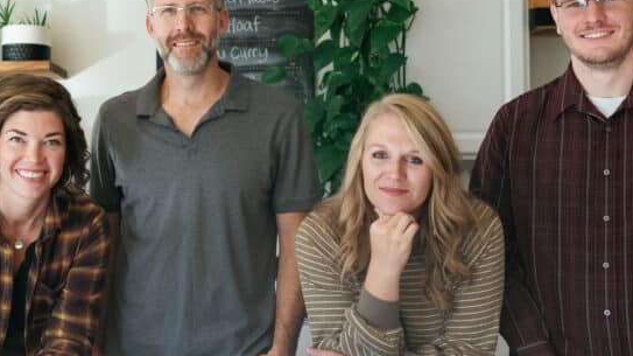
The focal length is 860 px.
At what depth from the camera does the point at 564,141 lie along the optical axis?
5.98 feet

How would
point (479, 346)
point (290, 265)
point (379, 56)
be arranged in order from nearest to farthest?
1. point (479, 346)
2. point (290, 265)
3. point (379, 56)

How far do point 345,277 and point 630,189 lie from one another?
1.97ft

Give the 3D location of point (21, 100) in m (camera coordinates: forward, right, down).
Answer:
(1.59, -0.56, -0.15)

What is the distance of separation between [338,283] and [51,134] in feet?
1.99

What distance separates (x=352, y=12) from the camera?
3283 millimetres

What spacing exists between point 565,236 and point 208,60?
2.69 ft

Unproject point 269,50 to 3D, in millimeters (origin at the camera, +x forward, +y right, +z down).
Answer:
(3553, -194, -525)

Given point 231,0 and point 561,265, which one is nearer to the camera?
point 561,265

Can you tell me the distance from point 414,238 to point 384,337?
207 mm

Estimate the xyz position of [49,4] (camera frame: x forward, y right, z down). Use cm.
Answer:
(353, -113, -73)

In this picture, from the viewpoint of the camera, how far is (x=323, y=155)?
3.26 m

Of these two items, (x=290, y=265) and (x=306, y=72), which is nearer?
(x=290, y=265)

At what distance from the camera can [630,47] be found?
1.77 metres

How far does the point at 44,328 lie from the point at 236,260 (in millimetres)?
428

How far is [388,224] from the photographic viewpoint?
1.56 metres

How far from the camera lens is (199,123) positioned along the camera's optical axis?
6.08 feet

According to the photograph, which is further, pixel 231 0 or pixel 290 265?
pixel 231 0

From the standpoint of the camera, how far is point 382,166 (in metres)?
1.66

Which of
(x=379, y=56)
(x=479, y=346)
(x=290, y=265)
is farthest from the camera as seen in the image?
(x=379, y=56)

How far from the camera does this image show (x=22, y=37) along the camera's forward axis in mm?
3244

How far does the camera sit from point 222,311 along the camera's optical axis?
182cm

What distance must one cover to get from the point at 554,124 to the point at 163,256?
0.86 m
